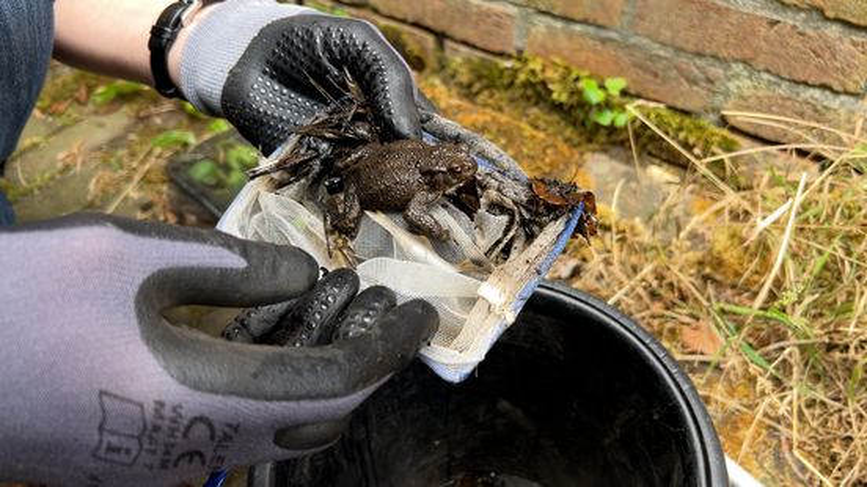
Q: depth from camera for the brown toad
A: 61.4 centimeters
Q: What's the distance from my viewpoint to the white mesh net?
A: 59.0 centimeters
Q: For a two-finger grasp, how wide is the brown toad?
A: 5.2 centimeters
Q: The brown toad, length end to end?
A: 8.6 centimeters
